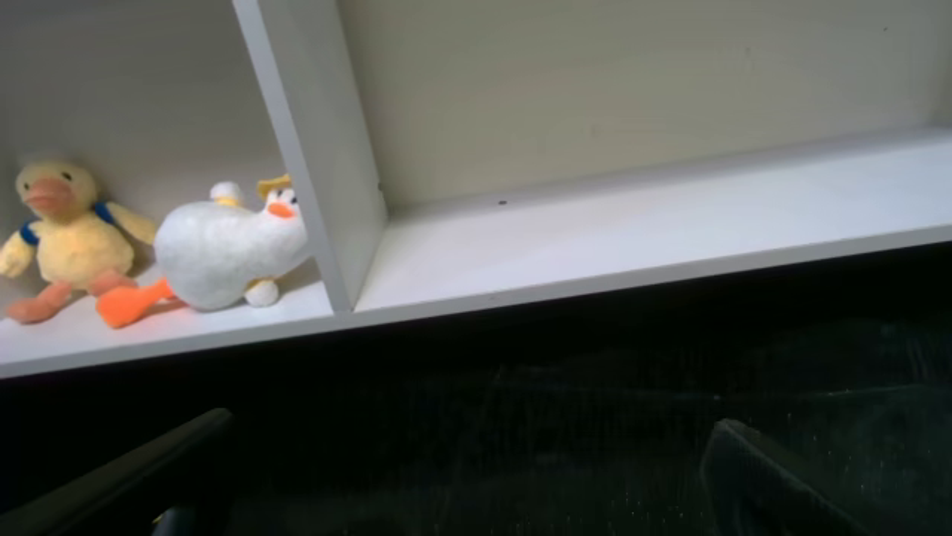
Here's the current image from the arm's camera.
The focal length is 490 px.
Side offset from my fingertips to the white plush duck seen at (x=229, y=247) (inches)? Positive means right.
Answer:
-6.6
what is distance of the yellow plush duck seen at (x=75, y=240) to the camera
(Unit: inches)
Answer:
15.3
In which lateral direction, left or right, does the yellow plush duck seen at (x=75, y=240) sit relative to the gripper?
Answer:
left
